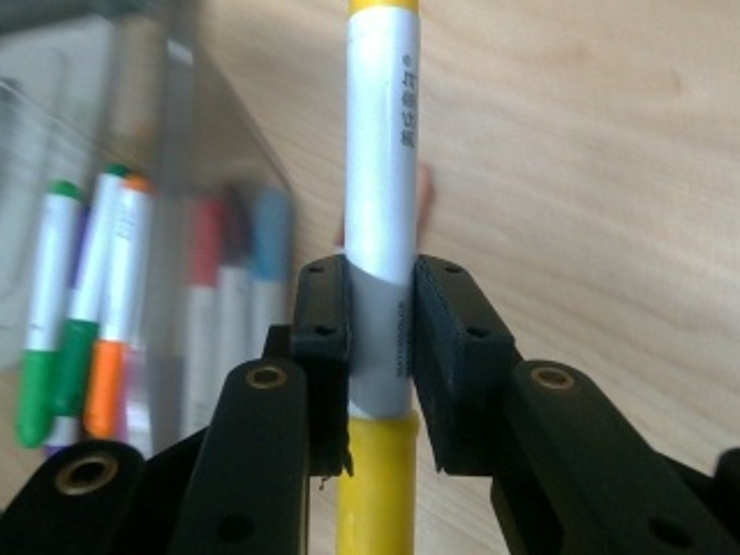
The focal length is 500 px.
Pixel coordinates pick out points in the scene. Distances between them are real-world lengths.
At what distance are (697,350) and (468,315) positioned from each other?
169 millimetres

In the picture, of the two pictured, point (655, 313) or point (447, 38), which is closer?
point (655, 313)

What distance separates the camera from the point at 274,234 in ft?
0.78

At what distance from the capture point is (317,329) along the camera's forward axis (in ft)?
0.26

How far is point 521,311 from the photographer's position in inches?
8.80

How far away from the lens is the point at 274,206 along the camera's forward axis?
0.24 m

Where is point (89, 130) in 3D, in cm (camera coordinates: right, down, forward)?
(-17.0, -8.9, 29.0)

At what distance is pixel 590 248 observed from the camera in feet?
0.73

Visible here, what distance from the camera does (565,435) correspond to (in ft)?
0.20

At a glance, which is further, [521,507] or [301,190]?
[301,190]

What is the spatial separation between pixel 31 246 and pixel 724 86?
36.0 centimetres

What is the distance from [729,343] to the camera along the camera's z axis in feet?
0.67

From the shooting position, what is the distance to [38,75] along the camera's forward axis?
308 millimetres

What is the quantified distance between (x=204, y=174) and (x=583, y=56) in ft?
0.65

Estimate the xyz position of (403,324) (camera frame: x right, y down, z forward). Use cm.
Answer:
(0.6, 0.9, 10.1)

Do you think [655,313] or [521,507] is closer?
[521,507]

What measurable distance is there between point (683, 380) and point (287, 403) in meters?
0.19

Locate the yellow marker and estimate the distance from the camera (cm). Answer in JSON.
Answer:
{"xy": [380, 197], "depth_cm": 9.7}
